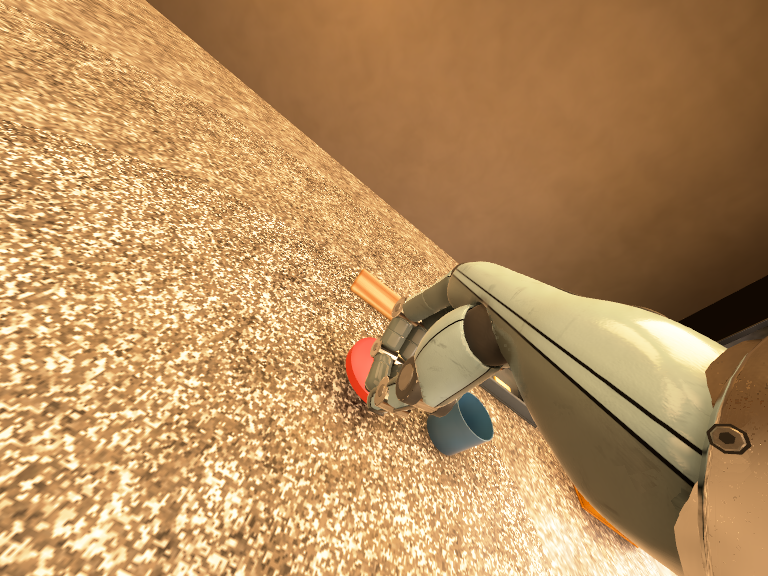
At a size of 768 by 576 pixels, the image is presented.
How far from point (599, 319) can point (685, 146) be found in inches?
173.45

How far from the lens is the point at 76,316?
25.7 centimetres

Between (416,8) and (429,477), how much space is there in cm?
389.2

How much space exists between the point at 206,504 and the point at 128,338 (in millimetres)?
175

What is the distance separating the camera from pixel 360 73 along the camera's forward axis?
3.07 meters

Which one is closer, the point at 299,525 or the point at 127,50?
the point at 299,525

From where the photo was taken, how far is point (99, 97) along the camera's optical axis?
1.582 feet

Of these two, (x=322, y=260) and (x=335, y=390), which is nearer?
(x=335, y=390)

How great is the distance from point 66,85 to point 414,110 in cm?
330.7

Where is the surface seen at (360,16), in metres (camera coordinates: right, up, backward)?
(-0.248, 2.860, -2.837)

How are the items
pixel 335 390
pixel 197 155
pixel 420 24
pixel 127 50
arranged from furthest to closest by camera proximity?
pixel 420 24, pixel 127 50, pixel 197 155, pixel 335 390

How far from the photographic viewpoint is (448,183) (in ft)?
11.23

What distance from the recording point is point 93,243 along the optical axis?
0.31 meters

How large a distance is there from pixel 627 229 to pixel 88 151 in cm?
447.8

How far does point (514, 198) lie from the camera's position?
3356mm

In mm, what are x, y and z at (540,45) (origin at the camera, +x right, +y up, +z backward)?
(1554, 2408, -2674)

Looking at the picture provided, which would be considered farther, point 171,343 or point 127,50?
point 127,50

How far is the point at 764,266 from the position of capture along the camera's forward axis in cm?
317.5

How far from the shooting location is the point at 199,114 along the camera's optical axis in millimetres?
665

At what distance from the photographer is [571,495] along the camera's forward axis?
0.56m

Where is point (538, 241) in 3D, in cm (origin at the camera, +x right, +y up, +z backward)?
(203.0, 61.1, -353.7)

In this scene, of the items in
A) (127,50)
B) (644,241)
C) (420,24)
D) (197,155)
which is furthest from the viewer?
(644,241)

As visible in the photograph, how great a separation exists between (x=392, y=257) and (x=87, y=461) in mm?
690
